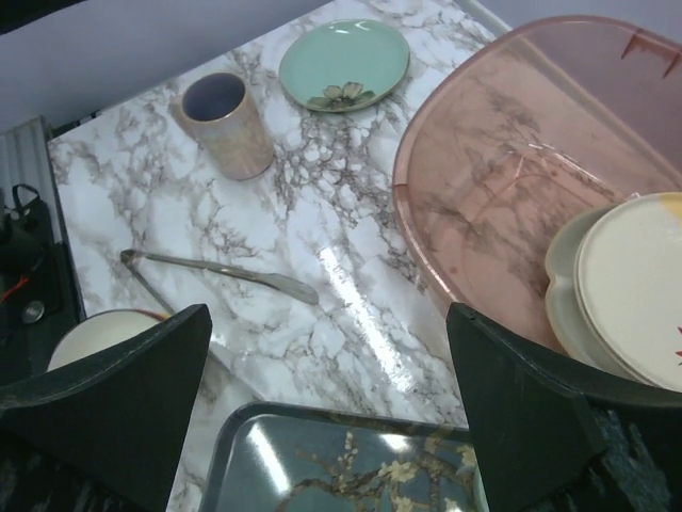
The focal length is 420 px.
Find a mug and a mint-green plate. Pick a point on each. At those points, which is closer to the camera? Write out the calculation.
Mug: at (242, 159), depth ≈ 54.7 cm
Mint-green plate: at (342, 66), depth ≈ 64.8 cm
Compare the depths: 54.7 < 64.8
Closer to the camera: mug
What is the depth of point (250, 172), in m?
0.573
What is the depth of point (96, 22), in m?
0.638
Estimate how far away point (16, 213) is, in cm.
61.6
